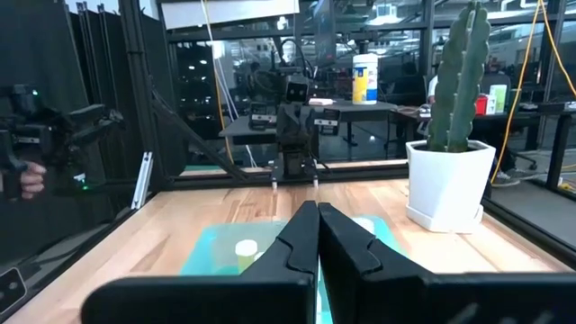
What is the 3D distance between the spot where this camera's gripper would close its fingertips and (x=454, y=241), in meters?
0.466

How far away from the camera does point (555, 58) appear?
3262 mm

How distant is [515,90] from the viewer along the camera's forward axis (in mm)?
2660

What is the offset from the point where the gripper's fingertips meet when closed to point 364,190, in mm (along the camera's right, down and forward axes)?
(172, 50, 622)

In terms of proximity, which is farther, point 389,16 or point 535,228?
point 389,16

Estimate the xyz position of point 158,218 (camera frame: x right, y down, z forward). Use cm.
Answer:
(-29.1, 12.1, 63.2)

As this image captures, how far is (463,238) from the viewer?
19.06 inches

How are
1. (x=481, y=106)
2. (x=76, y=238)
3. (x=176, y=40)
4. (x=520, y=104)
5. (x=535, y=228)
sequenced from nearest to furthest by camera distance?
(x=535, y=228) → (x=76, y=238) → (x=481, y=106) → (x=520, y=104) → (x=176, y=40)

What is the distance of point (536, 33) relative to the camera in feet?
11.015

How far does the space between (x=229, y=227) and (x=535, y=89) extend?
4.220m

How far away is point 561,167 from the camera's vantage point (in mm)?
3044

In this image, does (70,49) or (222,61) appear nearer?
(70,49)

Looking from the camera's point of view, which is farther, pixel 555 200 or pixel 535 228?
pixel 555 200

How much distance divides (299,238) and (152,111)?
2.569ft

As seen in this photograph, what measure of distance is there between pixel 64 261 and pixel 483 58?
0.751 metres

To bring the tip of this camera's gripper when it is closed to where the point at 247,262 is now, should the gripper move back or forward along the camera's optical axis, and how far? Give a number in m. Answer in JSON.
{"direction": "forward", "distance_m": 0.263}

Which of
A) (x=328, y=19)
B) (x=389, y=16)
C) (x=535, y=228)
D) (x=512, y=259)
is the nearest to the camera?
(x=512, y=259)

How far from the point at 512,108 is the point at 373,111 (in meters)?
2.048

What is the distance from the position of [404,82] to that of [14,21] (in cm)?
386.9

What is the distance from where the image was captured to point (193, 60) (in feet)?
11.275

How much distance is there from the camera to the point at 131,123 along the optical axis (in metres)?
0.773

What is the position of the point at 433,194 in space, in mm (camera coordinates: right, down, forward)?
(243, 55, 498)

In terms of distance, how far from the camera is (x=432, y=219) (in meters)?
0.507

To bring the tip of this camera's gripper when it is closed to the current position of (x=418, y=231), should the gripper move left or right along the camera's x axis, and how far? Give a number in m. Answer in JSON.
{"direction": "right", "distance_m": 0.216}

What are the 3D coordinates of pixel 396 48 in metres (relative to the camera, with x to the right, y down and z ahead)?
(1.369, -1.509, 3.797)

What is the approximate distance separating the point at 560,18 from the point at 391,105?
348.4cm

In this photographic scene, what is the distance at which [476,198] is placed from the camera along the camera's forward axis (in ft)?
1.611
